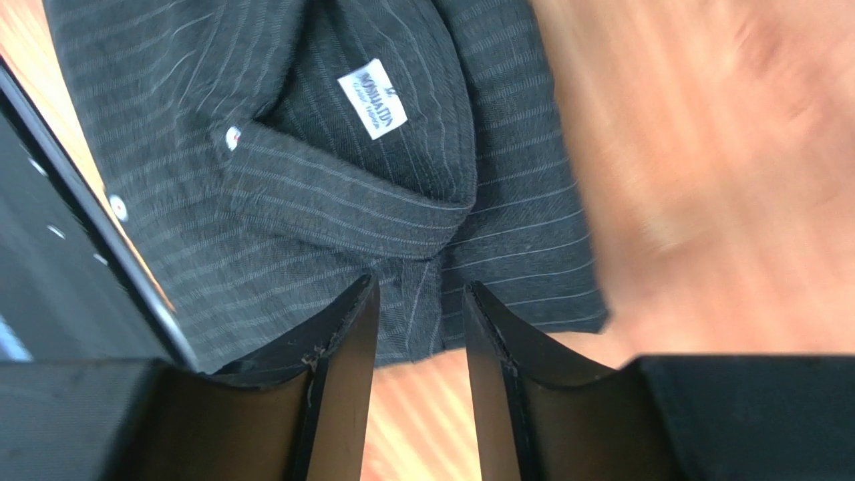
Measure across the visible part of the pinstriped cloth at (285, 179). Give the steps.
Physical span ≈ 23.3 cm
Edge pixels: (106, 185), (570, 172)
Apparent span = √((570 - 106)² + (185 - 172)²) = 464 px
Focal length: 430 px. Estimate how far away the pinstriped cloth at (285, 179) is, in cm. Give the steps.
Distance from the camera = focal length · physical span / apparent span = 430 · 23.3 / 464 = 21.6 cm
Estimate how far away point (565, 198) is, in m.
0.197
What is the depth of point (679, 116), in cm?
19.3
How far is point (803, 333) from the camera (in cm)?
20.4
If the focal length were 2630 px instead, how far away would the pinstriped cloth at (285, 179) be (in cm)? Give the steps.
Distance from the camera = focal length · physical span / apparent span = 2630 · 23.3 / 464 = 132.1 cm
